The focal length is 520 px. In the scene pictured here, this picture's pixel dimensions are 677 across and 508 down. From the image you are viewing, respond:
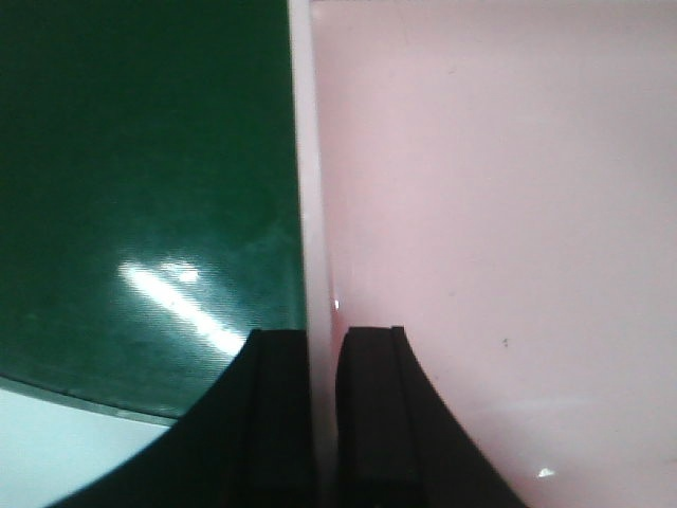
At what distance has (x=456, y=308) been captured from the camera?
198 millimetres

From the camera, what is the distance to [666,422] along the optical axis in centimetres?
20.5

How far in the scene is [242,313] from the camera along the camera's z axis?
11.95 inches

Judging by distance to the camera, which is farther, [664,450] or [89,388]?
[89,388]

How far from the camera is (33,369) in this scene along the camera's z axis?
28.6cm

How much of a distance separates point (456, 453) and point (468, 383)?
0.142m

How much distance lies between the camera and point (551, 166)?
0.666 ft

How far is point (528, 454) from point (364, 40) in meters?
0.185

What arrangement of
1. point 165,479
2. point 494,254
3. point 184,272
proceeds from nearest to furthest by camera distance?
1. point 165,479
2. point 494,254
3. point 184,272

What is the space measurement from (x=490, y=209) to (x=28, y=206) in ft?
0.879

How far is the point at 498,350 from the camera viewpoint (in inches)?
7.82

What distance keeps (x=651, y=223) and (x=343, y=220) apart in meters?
0.127

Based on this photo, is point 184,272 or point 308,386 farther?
point 184,272

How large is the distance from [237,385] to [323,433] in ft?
0.055

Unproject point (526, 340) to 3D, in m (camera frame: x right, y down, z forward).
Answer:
(0.075, 0.042, 0.197)

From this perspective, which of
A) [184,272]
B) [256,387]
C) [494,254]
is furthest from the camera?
[184,272]

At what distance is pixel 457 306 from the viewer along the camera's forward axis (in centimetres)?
19.7

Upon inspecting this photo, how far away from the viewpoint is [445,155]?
0.204 m

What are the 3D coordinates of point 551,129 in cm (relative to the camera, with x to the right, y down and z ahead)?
(8.8, -3.9, 20.6)

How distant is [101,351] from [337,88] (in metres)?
0.194

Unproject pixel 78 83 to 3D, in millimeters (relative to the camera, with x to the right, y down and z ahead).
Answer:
(-163, -96, 343)

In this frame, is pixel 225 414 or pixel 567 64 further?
pixel 567 64

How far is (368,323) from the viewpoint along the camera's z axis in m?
0.225
